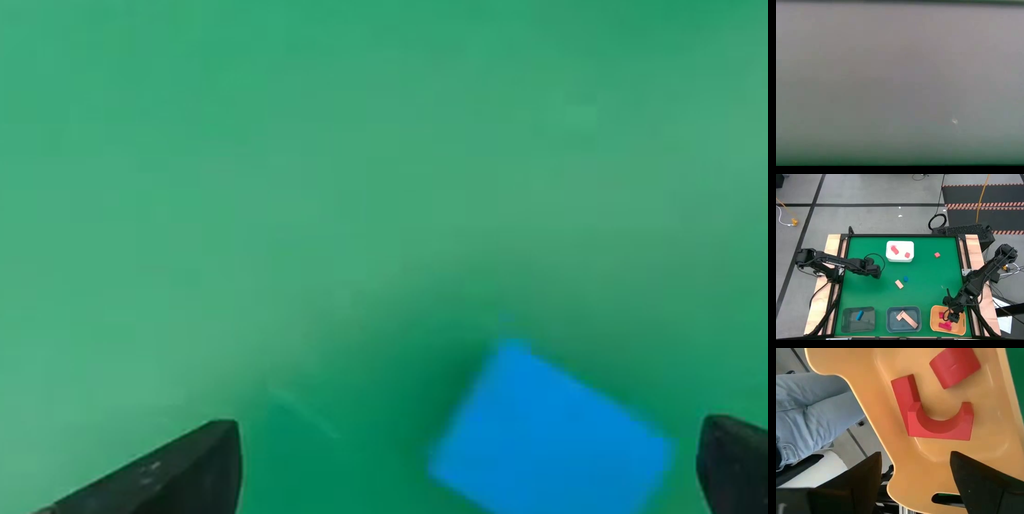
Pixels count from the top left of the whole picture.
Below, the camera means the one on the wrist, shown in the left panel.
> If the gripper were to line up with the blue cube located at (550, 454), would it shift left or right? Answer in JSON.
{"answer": "right"}
